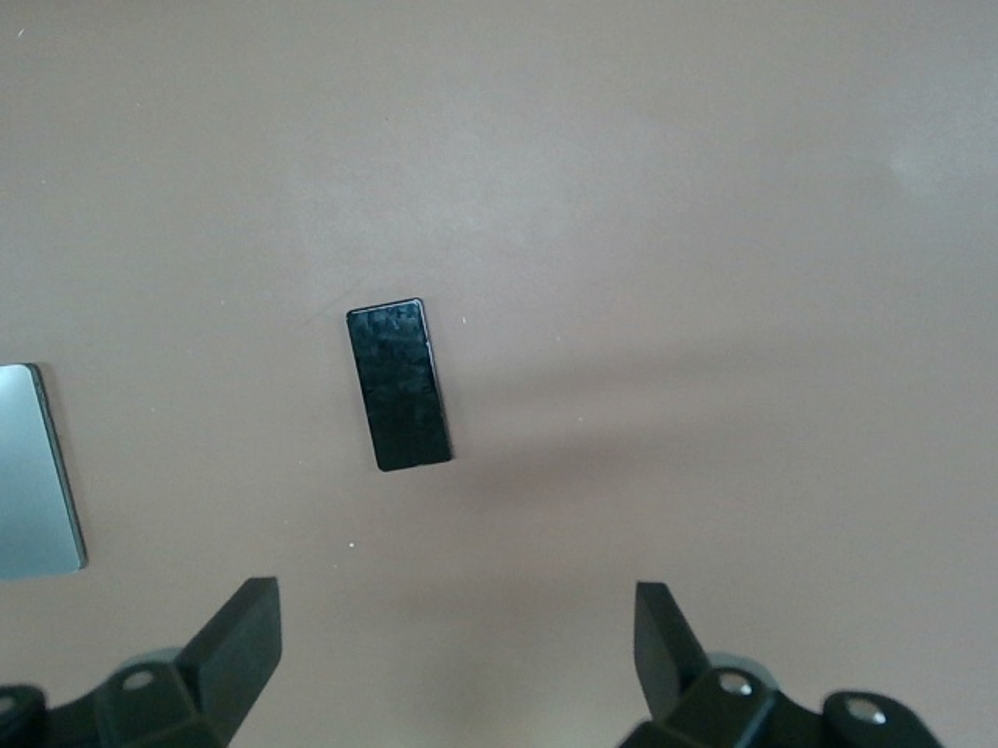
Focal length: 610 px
What planar move lines the claw up with the black phone @ (390, 338), no forward motion, in centimetres?
Move 9.1 centimeters to the left and 4.8 centimeters up.
